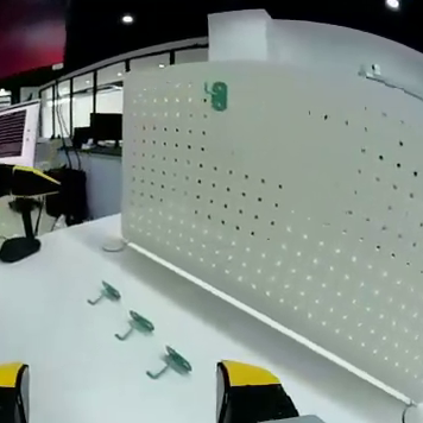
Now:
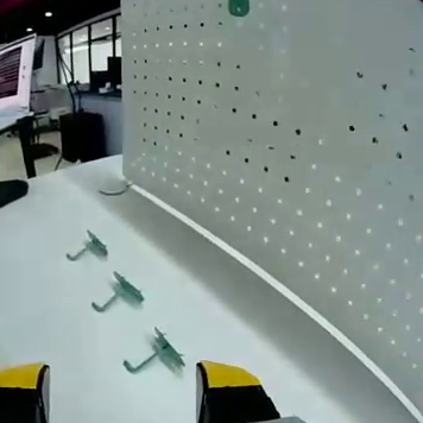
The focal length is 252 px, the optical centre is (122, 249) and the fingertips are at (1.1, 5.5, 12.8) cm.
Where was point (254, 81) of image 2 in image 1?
[230, 162]
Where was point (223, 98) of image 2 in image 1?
[207, 174]
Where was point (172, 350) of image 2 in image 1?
[181, 360]
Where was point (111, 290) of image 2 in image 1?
[128, 325]
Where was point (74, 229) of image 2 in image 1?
[86, 280]
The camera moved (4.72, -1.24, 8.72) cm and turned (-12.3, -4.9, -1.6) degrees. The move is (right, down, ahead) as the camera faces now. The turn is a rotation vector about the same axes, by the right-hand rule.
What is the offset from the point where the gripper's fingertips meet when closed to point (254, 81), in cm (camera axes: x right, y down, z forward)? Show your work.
Same point in image 1: (230, 162)
Lens distortion: too large to triangulate
Estimated depth ~ 18.4 cm
Right of the camera ~ 13.2 cm
Down from the camera ~ -16.8 cm
From the fingertips = (right, down, depth) - fingertips = (13.2, -16.8, 18.4) - (1.1, 5.5, 12.8) = (12.1, -22.3, 5.6) cm
If I closed now, would that point be between the fingertips? no
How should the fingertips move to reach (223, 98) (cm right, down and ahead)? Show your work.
Same point in image 1: (207, 174)
Lens distortion: too large to triangulate
Estimated depth ~ 22.5 cm
Right of the camera ~ 11.2 cm
Down from the camera ~ -16.7 cm
From the fingertips = (right, down, depth) - fingertips = (11.2, -16.7, 22.5) - (1.1, 5.5, 12.8) = (10.1, -22.2, 9.7) cm
If I closed now, would that point be between the fingertips? no
